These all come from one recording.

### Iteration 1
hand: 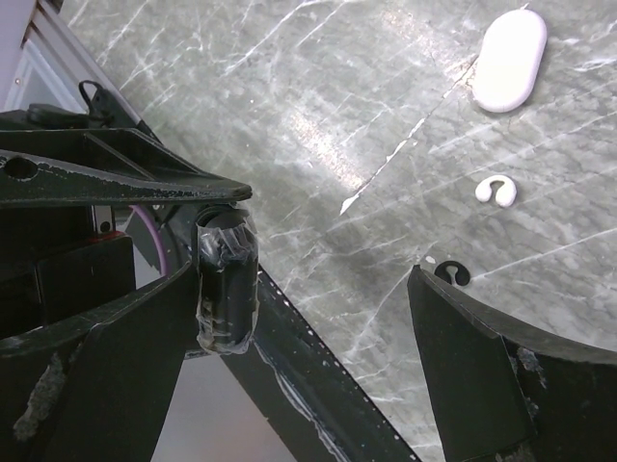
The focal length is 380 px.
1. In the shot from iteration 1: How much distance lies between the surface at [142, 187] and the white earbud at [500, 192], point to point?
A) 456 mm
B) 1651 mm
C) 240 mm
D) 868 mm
C

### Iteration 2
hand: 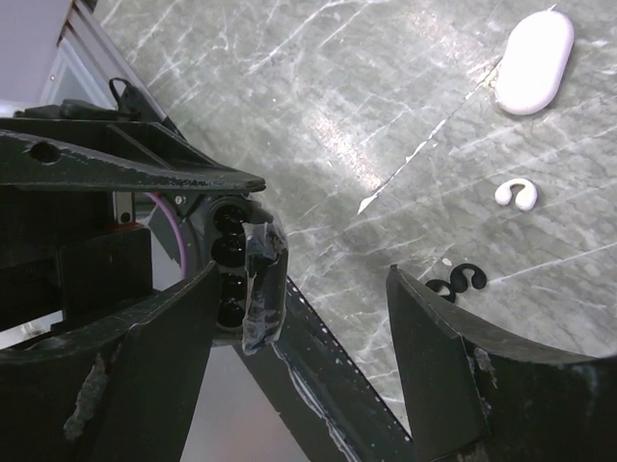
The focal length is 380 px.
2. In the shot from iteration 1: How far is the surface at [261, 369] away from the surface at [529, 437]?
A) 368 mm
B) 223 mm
A
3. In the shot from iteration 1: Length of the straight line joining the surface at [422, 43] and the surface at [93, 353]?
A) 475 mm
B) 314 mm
B
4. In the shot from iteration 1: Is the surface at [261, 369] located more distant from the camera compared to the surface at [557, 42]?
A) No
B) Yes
B
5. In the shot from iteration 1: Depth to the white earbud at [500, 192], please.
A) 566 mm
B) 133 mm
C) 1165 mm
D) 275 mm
D
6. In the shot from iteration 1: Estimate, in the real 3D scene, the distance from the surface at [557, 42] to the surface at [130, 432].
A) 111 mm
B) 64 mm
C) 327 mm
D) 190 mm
C
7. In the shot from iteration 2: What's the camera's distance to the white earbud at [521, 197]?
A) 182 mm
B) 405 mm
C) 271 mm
C
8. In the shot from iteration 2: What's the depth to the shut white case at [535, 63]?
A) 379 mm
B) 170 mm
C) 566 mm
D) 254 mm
D
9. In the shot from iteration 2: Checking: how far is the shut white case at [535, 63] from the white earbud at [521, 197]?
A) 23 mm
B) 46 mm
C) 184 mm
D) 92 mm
D
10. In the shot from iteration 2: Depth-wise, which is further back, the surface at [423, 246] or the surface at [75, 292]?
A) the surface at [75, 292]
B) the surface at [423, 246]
B
